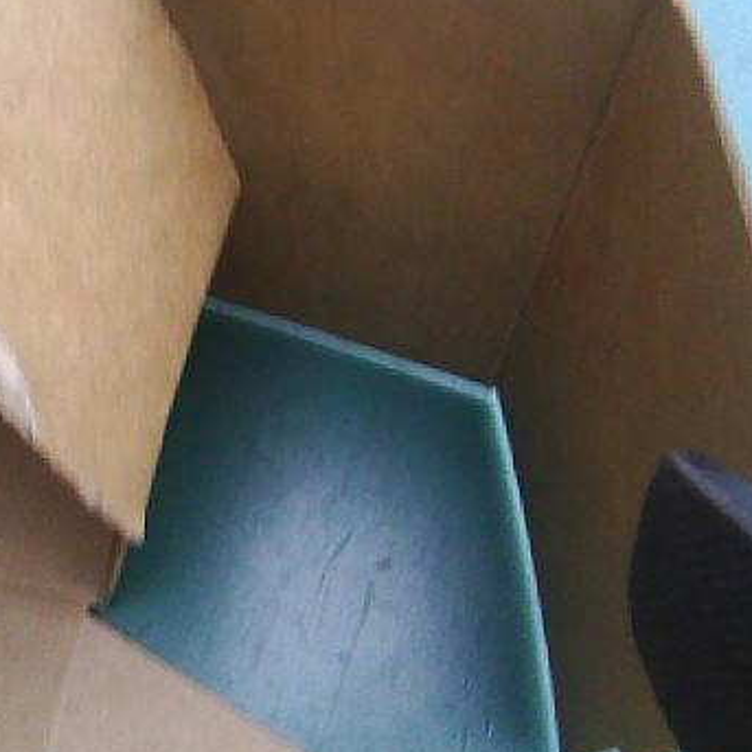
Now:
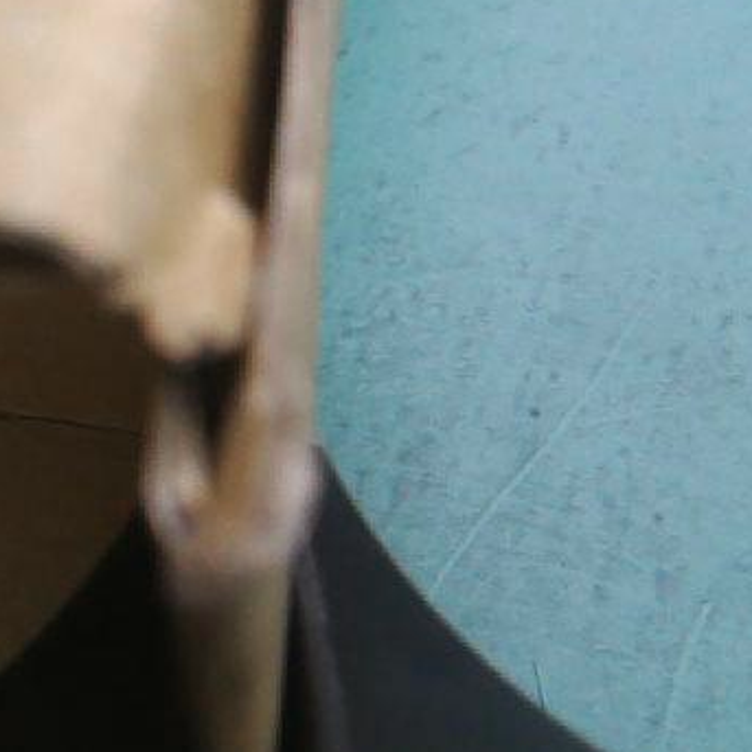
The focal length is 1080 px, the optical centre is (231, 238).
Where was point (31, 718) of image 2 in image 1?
on the gripper
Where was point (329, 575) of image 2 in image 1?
on the gripper
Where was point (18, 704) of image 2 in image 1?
on the gripper
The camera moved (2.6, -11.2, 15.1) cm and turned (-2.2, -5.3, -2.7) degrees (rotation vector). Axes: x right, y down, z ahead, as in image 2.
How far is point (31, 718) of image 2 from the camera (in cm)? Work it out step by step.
In image 1: it moves with the camera, so can't triangulate
Depth ≈ 6.9 cm
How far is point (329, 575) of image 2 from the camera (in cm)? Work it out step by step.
In image 1: it moves with the camera, so can't triangulate
Depth ≈ 9.0 cm
